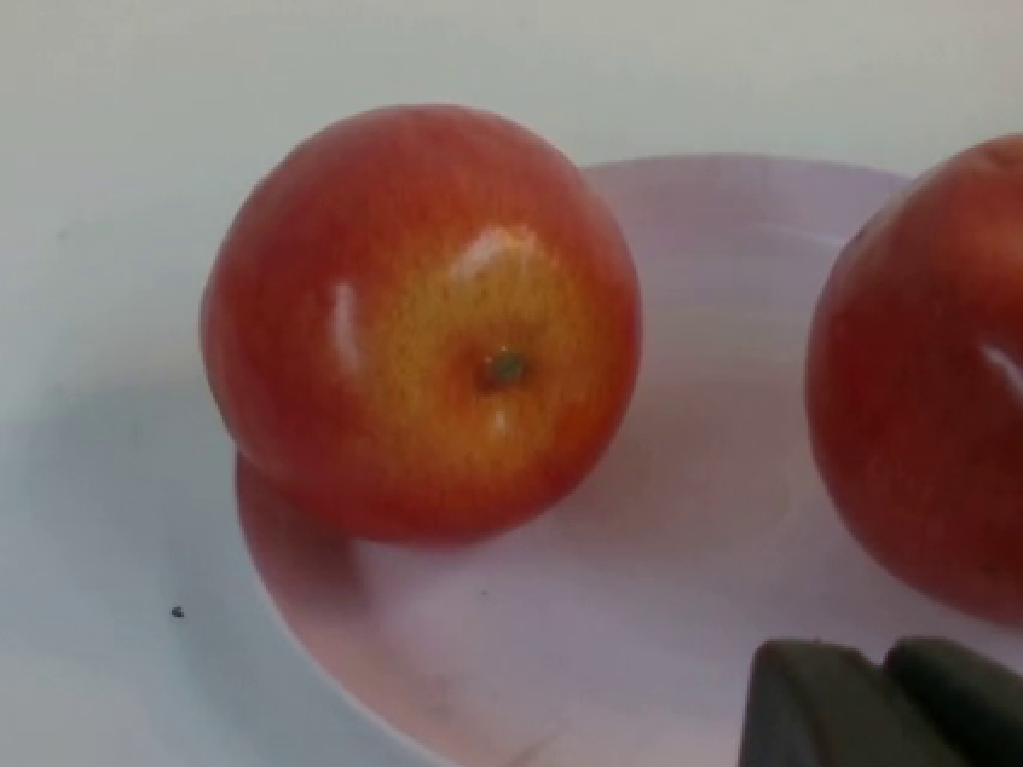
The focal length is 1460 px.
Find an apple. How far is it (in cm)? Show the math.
Position in the image: (422, 325)
Edge pixels: (201, 325), (637, 325)
Apparent size = 637 - 201 = 436 px
Physical size: about 7.2 cm
Distance = focal length * physical size / apparent size = 1460 * 7.2 / 436 = 24.1 cm
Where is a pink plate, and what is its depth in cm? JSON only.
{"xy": [598, 666], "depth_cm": 26.7}
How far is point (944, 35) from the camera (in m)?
0.405
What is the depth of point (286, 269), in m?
0.227
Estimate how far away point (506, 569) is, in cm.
28.6
